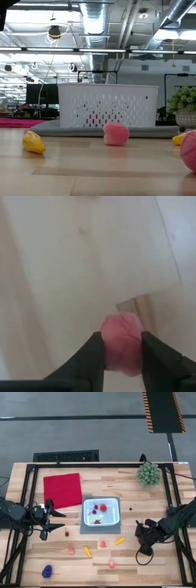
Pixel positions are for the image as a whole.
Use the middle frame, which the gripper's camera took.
[request] In 3D, how far are the fingertips from the pink fruit located at (122, 343) (centimetres)?
[reply] 1.6
